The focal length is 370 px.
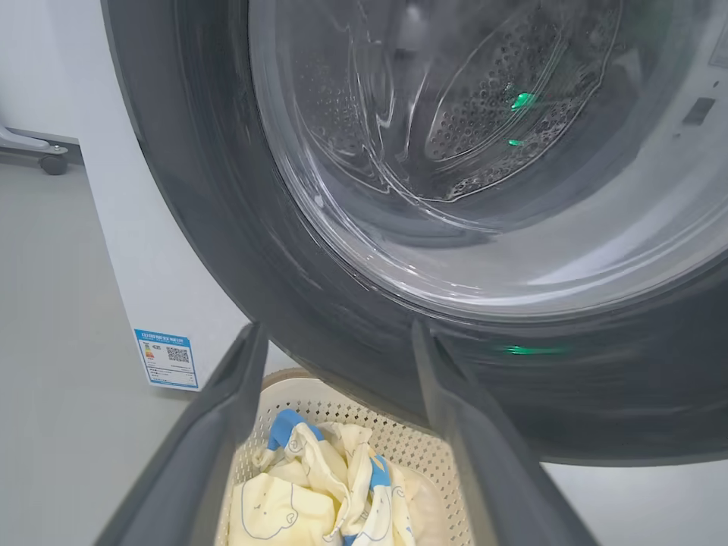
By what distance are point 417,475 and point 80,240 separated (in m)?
0.719

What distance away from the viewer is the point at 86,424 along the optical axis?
1.407 feet

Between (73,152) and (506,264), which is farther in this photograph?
(73,152)

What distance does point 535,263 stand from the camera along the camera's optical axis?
35.0cm

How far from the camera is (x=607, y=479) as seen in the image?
0.532 metres

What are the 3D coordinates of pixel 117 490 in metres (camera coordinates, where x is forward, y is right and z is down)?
(0.386, -0.270, 0.240)

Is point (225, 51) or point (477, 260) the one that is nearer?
point (225, 51)

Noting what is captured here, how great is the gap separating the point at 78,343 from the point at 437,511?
530mm

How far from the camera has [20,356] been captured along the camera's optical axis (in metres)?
0.473

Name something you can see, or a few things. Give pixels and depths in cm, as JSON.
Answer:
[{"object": "washing machine", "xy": [144, 251], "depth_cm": 32.5}, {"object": "steel drum", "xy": [491, 114], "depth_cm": 30.1}]

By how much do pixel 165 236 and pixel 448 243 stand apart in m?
0.252

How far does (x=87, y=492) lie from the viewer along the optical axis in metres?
0.377

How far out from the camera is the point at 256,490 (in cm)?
34.9

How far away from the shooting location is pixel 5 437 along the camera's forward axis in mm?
395

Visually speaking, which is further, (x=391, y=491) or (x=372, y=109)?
(x=391, y=491)

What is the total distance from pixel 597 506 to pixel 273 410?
438 mm

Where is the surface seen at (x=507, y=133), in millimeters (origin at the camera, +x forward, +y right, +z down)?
(310, 115, -112)

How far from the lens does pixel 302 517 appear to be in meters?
0.343
